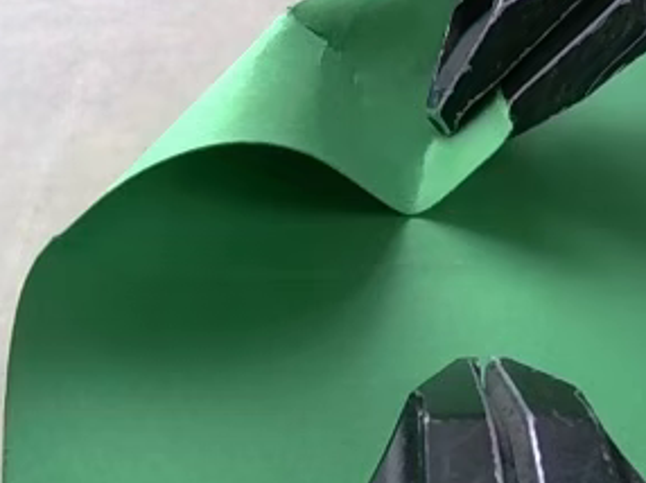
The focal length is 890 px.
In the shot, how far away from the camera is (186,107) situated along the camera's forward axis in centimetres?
14.2

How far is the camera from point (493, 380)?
0.08 m

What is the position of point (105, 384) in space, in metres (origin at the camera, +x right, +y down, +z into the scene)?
(-0.025, 0.017, 0.105)

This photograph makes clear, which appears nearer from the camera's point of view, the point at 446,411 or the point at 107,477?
the point at 446,411

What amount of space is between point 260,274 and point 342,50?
0.146 ft

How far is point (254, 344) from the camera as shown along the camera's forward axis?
4.31 inches

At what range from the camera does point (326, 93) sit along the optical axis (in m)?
0.13

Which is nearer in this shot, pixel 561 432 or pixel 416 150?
pixel 561 432

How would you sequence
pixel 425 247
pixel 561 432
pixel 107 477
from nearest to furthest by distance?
pixel 561 432 < pixel 107 477 < pixel 425 247

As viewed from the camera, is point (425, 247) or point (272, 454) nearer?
point (272, 454)

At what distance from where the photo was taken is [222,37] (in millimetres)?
158

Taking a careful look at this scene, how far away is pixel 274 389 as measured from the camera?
0.10m

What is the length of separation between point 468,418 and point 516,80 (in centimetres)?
6.4

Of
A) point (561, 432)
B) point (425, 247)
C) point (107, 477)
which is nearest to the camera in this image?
point (561, 432)

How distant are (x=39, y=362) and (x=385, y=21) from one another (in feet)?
0.24

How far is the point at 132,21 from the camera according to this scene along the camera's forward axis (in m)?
0.16

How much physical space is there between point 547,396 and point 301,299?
0.151 feet

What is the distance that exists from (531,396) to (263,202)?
2.35 inches

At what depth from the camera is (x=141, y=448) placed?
99 mm

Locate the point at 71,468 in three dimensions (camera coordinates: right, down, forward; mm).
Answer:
(-27, 25, 98)

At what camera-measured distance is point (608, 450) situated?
0.07 meters

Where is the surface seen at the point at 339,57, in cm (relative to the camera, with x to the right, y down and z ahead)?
(0.3, -2.8, 14.3)

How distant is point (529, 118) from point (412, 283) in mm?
29
